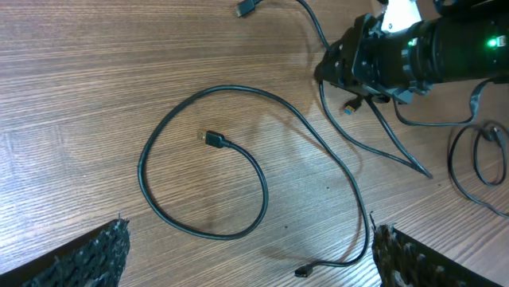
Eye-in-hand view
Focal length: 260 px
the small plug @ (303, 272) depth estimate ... 11.8 in
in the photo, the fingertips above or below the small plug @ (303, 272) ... above
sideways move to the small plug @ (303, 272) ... right by 2.2 in
